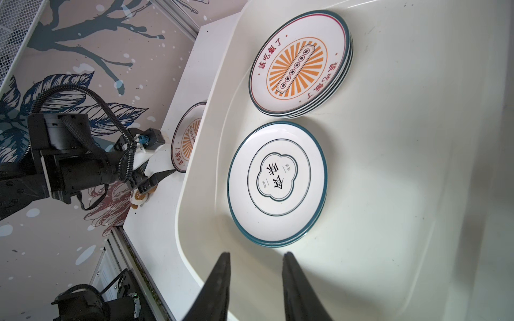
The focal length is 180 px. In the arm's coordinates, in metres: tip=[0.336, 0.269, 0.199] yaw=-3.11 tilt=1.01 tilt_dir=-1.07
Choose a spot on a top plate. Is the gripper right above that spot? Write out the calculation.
Top plate: pixel (300, 58)
Where the gripper would land: (336, 246)
Error right in the picture: about -0.004 m
Error up in the picture: about 0.277 m
Picture right, in the arm's axes = (cos(yaw), sin(yaw)) = (cos(-3.11), sin(-3.11)) = (-1.000, -0.032)
Picture up, in the arm's axes = (-sin(yaw), cos(yaw)) = (0.032, -1.000)
Move = error right * picture right + error up * picture up = -0.004 * (-1.000, -0.032) + 0.277 * (0.032, -1.000) = (0.013, -0.277) m
New position = tip + move = (0.336, 0.269) + (0.013, -0.277) = (0.349, -0.008) m
Distance to move = sqrt(0.013^2 + (-0.277)^2) = 0.277 m
Lined up (within 0.02 m)? 0.277 >= 0.02, so no
